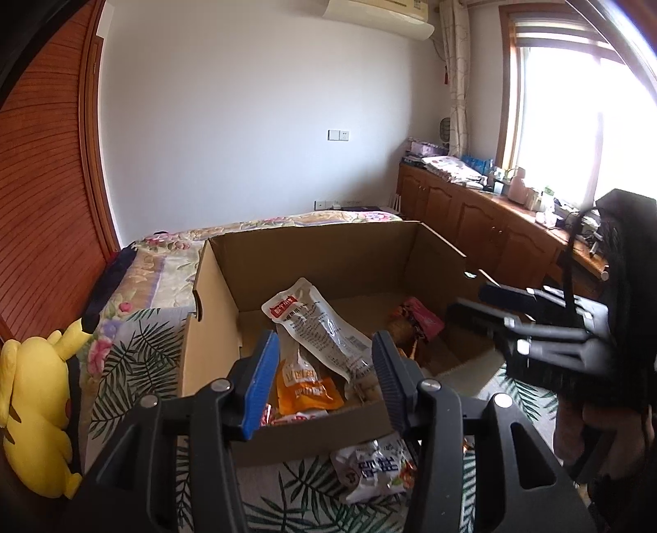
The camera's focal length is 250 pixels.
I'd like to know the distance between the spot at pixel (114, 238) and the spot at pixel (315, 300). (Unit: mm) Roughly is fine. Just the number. 2103
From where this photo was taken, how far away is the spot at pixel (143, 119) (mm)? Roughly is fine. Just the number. 1204
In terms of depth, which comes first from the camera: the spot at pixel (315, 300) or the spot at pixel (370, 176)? spot at pixel (315, 300)
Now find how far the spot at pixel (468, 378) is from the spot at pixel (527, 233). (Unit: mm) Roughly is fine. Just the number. 1247
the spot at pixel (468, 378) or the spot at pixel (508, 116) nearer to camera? spot at pixel (468, 378)
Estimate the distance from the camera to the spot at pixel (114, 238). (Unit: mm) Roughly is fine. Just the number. 1498
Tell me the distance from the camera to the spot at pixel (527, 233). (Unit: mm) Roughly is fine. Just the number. 976
